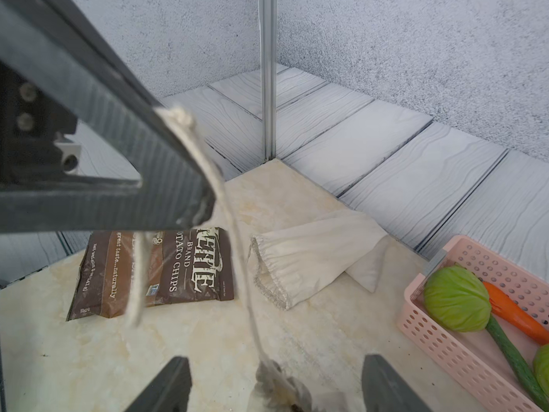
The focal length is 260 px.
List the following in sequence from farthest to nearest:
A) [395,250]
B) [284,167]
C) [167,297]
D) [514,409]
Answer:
1. [284,167]
2. [395,250]
3. [167,297]
4. [514,409]

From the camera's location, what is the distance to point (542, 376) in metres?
0.35

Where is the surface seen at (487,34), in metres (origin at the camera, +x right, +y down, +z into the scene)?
(0.369, -0.276, 0.454)

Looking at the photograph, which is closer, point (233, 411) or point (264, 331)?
point (233, 411)

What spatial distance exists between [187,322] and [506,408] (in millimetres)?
467

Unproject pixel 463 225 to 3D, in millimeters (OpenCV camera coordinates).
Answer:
(353, 34, 482)

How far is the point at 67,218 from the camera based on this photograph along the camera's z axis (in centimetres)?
6.2

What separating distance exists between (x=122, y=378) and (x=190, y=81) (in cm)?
60.3

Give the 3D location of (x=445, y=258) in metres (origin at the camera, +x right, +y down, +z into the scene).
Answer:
(0.305, 0.088, 0.460)

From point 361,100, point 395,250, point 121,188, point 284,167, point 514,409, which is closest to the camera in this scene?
point 121,188

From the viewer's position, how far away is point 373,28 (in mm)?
616

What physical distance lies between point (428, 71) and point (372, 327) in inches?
19.93

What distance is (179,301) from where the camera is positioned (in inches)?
17.97

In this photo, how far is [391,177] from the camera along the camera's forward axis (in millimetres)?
554

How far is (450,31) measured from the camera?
0.49 m

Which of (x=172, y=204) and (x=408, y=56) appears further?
(x=408, y=56)

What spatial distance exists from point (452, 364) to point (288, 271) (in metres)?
0.28

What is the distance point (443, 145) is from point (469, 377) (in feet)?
1.21

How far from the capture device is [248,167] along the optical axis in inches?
31.26

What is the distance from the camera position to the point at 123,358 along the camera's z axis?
15.93 inches

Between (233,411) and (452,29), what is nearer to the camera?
(233,411)

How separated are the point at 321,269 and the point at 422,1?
1.687 ft

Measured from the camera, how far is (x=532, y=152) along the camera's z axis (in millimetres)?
496
